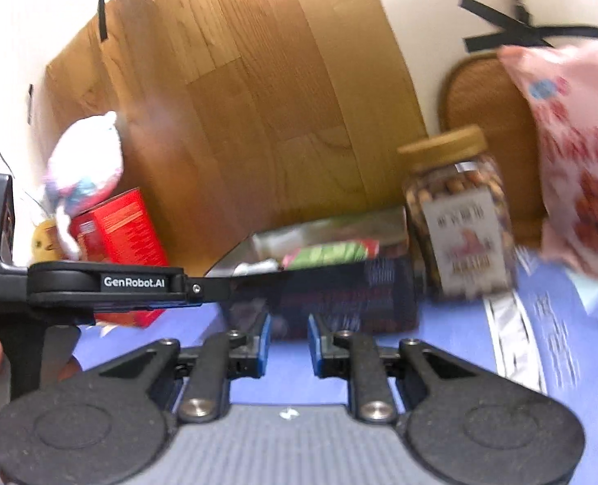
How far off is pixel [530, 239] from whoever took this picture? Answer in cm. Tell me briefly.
28.2 centimetres or so.

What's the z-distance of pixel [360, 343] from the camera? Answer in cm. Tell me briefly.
I'd say 9.0 centimetres.

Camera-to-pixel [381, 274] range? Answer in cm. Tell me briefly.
Somewhere near 24.6 centimetres.

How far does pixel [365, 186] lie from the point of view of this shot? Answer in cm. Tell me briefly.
Somewhere near 36.3 centimetres.

